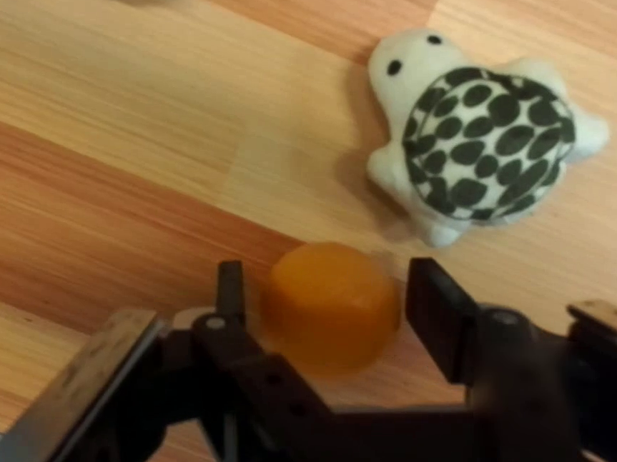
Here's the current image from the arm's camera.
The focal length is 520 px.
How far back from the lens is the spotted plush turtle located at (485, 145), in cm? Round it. 15 cm
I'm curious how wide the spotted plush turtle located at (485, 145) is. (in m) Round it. 0.07 m
